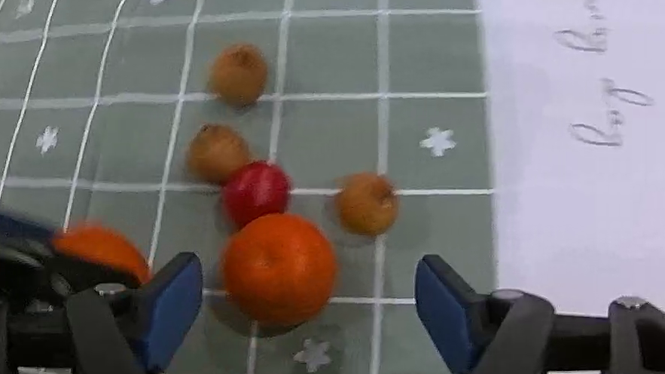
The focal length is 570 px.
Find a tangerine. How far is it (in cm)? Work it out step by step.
Pixel: (279, 265)
Edge pixels: (241, 230), (321, 310)
Size in pixels = sqrt((321 - 241)^2 + (310 - 230)^2) = 113 px
True size: about 4.2 cm
Depth = focal length * true size / size in pixels = 570 * 4.2 / 113 = 21.2 cm
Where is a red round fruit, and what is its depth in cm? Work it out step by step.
Pixel: (257, 190)
Edge pixels: (222, 203), (289, 179)
Size in pixels = sqrt((289 - 222)^2 + (203 - 179)^2) = 71 px
True size: about 2.9 cm
Depth = focal length * true size / size in pixels = 570 * 2.9 / 71 = 23.3 cm
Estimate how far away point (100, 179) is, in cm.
26.2
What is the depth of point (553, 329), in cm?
8.2
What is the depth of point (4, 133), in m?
0.284
